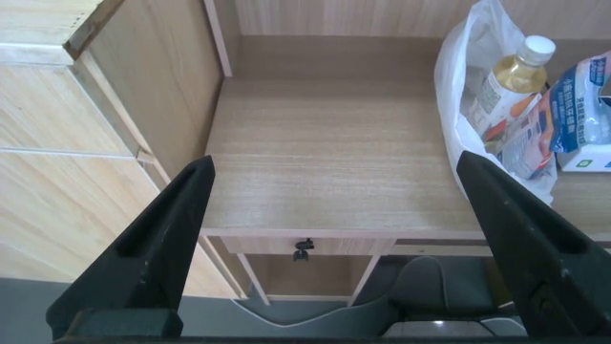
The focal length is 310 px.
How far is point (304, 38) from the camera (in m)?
0.70
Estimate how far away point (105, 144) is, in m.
0.36
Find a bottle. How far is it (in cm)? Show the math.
Position in the image: (514, 82)
Edges: (490, 73), (532, 100)
Size in pixels = √((532 - 490)² + (100 - 73)²) = 50 px
True size ≈ 6.8 cm
Depth = focal length × true size / size in pixels = 310 × 6.8 / 50 = 42.2 cm
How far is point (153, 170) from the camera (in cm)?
41.3
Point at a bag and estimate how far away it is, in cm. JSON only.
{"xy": [487, 37], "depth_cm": 53.0}
